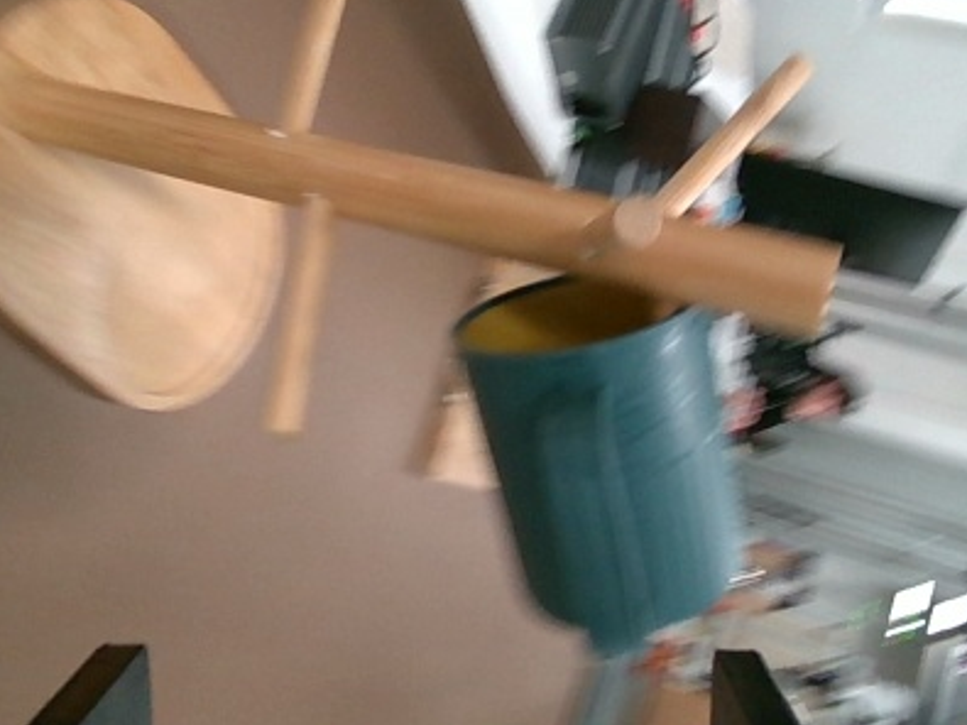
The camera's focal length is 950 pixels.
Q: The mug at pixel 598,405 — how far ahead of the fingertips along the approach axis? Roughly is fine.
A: Measured along the approach axis, the fingertips are short of the mug at pixel 598,405 by 10 cm.
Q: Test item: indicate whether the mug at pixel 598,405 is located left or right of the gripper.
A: Aligning the TCP with the mug at pixel 598,405 requires a shift to the right.
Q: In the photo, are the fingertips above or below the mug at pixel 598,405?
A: In the photo, the fingertips are below the mug at pixel 598,405.
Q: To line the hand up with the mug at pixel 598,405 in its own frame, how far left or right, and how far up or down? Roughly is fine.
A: In gripper coordinates, pointing the fingers straight at the mug at pixel 598,405 calls for a shift of 4 cm to the right and 3 cm up.
